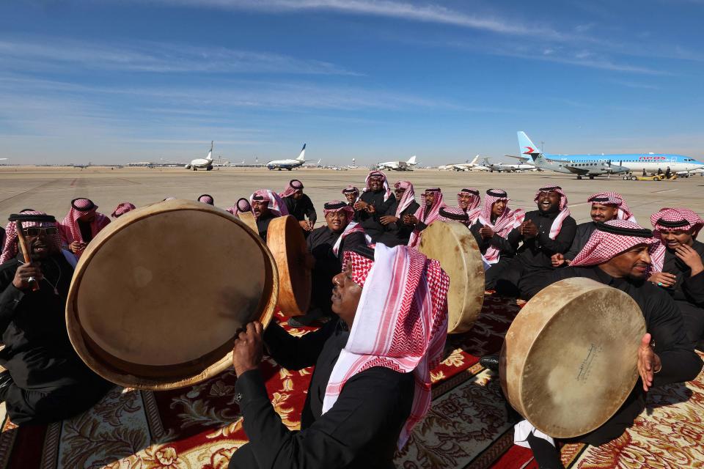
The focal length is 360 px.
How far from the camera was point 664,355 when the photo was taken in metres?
2.28

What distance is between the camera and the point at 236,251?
63.2 inches

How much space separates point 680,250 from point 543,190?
85.3 inches

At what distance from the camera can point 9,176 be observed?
4534cm

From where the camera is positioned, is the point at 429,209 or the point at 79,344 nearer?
the point at 79,344

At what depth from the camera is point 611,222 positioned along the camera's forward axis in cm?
264

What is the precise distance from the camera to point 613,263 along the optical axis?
8.48 ft

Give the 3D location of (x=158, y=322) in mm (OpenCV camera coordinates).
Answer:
(-821, 372, 1549)

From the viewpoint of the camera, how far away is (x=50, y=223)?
2879mm

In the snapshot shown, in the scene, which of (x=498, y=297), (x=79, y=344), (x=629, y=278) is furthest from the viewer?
(x=498, y=297)

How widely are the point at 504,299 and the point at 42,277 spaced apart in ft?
17.1

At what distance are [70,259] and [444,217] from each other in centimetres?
453

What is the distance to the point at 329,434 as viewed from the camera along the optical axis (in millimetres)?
1186

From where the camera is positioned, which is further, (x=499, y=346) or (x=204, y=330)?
(x=499, y=346)

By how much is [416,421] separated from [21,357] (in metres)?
2.93

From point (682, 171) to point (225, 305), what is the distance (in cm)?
6387

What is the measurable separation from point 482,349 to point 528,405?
1.87 m

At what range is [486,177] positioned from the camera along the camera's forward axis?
4641cm

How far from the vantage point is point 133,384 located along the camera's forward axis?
151 centimetres

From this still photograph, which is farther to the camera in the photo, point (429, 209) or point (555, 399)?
point (429, 209)

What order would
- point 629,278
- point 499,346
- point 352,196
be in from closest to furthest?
point 629,278 → point 499,346 → point 352,196

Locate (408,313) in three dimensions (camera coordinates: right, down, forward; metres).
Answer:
(0.20, 0.28, 1.31)

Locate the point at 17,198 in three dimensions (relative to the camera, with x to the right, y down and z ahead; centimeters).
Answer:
(-1708, -182, 1864)
